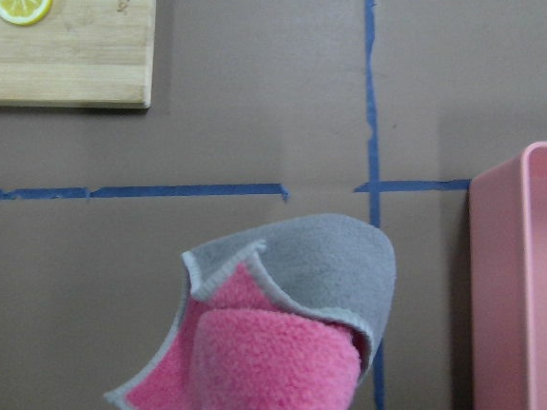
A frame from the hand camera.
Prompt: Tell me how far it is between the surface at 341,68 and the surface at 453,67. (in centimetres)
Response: The real-world distance between the surface at 341,68 and the surface at 453,67 is approximately 11.0 cm.

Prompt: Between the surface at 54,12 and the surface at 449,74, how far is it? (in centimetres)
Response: The surface at 54,12 lies at a distance from the surface at 449,74 of about 38.1 cm.

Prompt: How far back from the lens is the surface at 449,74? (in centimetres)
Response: From the viewpoint of this photo, the surface at 449,74 is 42.8 cm away.

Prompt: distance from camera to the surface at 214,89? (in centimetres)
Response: Seen from the camera, the surface at 214,89 lies at a depth of 42.1 cm.

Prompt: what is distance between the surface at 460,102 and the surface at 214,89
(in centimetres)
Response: The distance separating the surface at 460,102 and the surface at 214,89 is roughly 23.9 cm.

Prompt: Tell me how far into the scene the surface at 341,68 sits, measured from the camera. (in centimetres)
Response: The distance from the camera to the surface at 341,68 is 42.6 cm.

